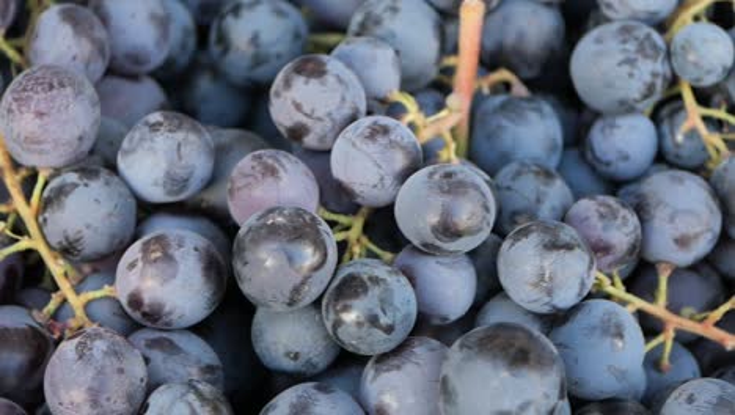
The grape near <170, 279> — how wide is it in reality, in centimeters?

1.7

